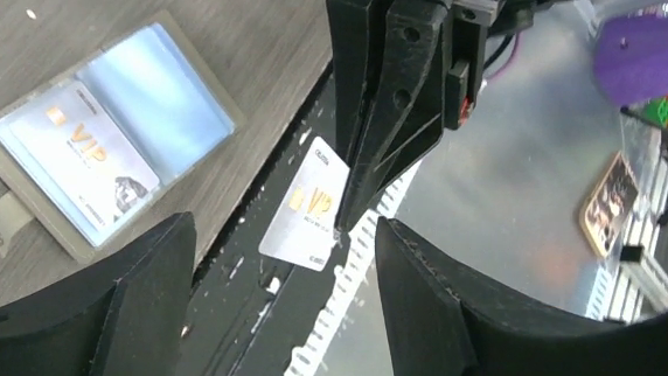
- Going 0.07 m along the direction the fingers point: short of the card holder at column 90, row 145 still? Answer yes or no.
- Yes.
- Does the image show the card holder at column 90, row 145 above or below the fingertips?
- Above.
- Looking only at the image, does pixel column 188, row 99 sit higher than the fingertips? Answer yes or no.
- Yes.
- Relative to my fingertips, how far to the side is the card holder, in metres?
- 0.126 m left.
